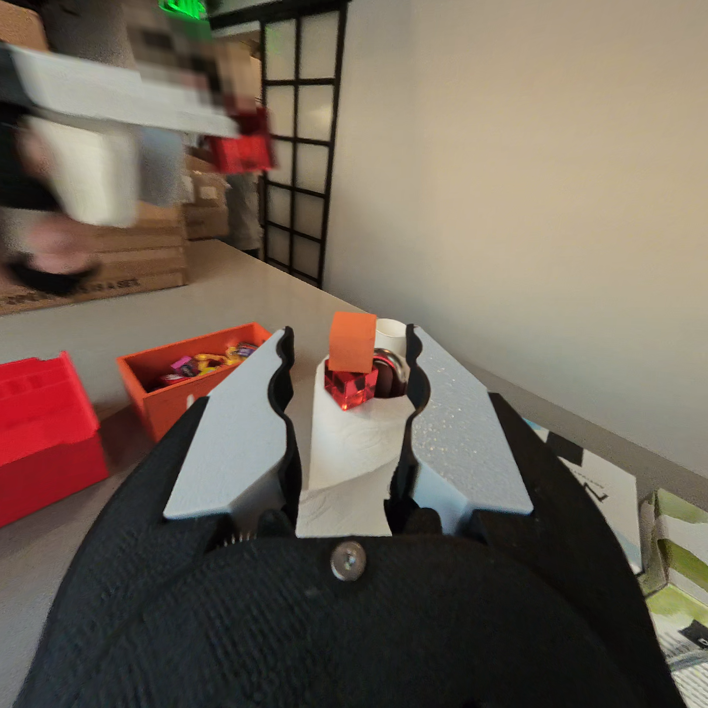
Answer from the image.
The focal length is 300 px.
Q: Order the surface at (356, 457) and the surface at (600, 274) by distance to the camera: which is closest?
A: surface at (356, 457)
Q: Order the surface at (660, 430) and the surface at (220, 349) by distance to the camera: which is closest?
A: surface at (220, 349)
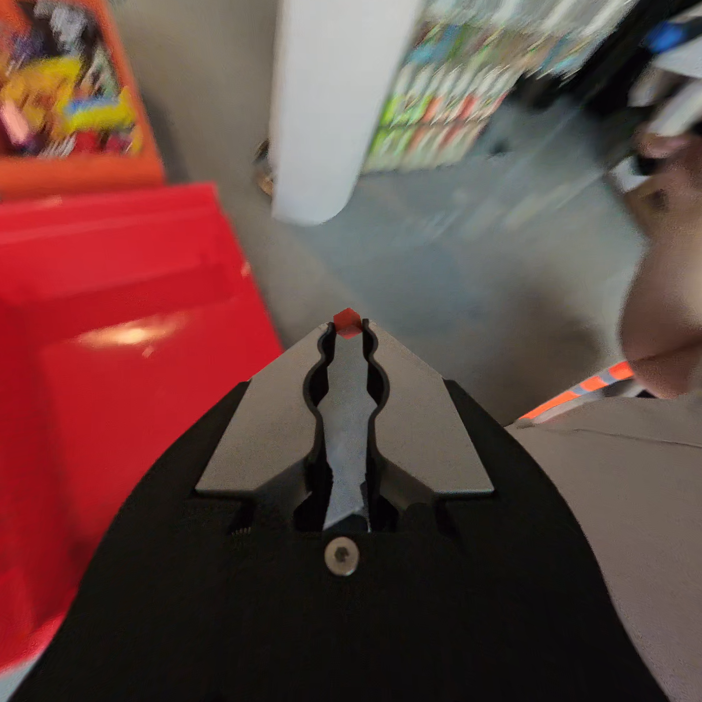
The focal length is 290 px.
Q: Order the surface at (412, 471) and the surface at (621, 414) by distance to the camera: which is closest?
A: surface at (412, 471)
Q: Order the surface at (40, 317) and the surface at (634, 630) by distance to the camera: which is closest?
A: surface at (634, 630)
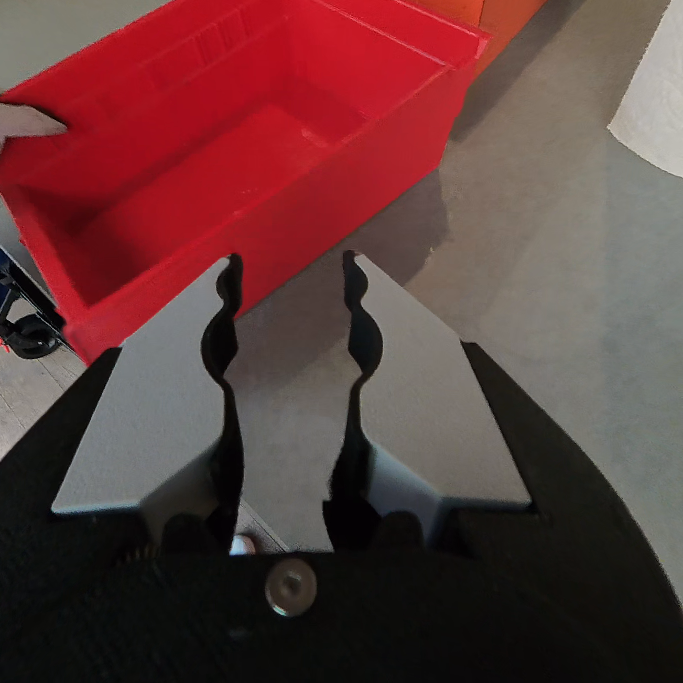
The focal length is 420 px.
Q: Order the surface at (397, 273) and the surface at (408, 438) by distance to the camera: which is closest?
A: surface at (408, 438)
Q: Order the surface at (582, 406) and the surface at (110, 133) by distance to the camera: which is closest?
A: surface at (582, 406)
